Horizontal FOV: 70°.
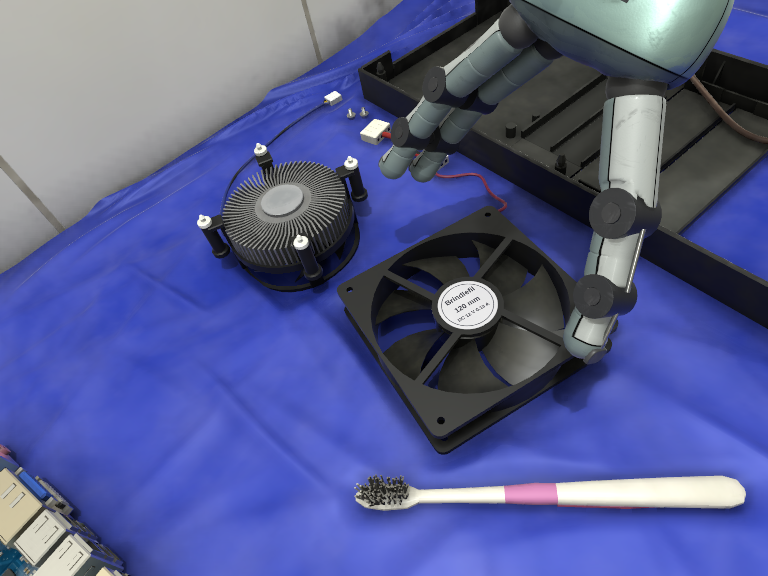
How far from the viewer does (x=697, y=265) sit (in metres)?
0.322

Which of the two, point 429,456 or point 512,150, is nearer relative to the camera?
point 429,456

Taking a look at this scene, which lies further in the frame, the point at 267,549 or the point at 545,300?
the point at 545,300

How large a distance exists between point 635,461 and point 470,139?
255 mm

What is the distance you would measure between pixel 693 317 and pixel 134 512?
335 mm

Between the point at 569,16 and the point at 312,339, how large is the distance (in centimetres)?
22.8

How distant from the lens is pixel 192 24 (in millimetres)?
455

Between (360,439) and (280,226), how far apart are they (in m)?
0.148

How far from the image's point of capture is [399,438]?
305 mm

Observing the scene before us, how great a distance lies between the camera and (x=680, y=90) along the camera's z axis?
445 mm

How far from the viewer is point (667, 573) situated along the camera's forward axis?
0.245 meters

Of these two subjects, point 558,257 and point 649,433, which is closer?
point 649,433

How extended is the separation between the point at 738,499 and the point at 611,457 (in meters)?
0.056

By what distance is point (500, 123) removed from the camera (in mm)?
455

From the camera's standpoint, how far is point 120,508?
0.307 meters

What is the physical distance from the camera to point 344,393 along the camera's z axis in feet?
1.072

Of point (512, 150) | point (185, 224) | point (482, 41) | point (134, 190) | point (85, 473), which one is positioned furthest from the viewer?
point (134, 190)

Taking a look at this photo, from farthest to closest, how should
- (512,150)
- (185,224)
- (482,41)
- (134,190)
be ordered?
(134,190) → (185,224) → (512,150) → (482,41)

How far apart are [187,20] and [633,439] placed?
1.461 feet

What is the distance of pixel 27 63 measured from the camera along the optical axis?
0.388m

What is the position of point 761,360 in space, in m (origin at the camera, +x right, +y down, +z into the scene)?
(0.202, 0.039, 0.296)

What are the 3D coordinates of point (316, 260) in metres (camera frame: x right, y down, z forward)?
(-0.045, -0.018, 0.367)

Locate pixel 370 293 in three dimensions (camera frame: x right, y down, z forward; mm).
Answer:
(-8, 3, 342)
